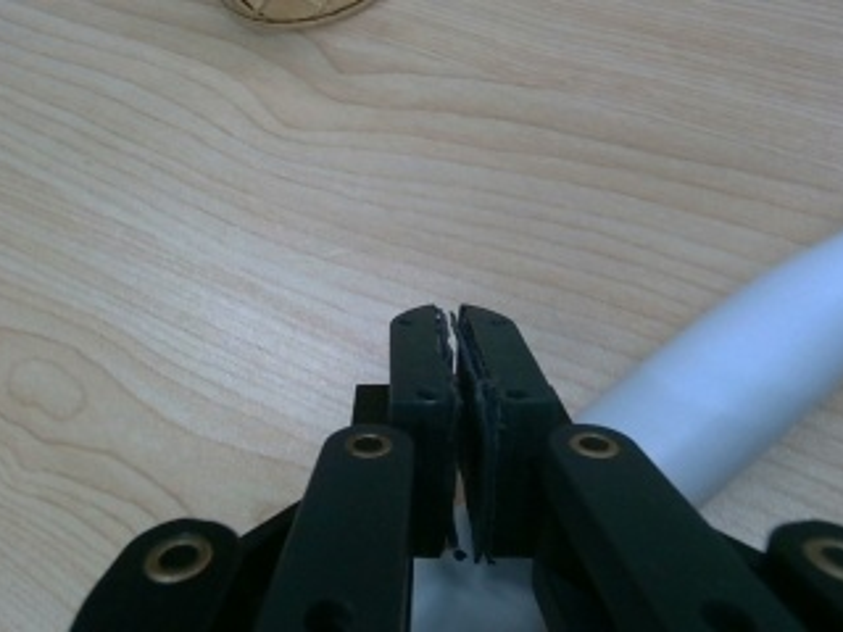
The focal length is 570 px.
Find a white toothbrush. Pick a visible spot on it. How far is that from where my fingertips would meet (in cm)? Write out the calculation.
Where the fingertips would meet: at (444, 359), depth ~ 11.2 cm
White toothbrush: at (791, 327), depth ~ 11.5 cm
Forward = object depth - fingertip depth = 11.5 - 11.2 = 0.3 cm
Right of the fingertips ~ 7.1 cm
Down from the fingertips ~ -0.6 cm
Straight-line distance = sqrt(forward**2 + right**2 + down**2) = sqrt(0.3**2 + 7.1**2 + (-0.6)**2) = 7.1 cm
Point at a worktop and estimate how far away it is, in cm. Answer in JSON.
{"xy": [169, 225], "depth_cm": 15.6}
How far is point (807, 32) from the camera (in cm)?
15.2
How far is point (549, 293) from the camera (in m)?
0.130
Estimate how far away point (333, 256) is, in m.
0.143
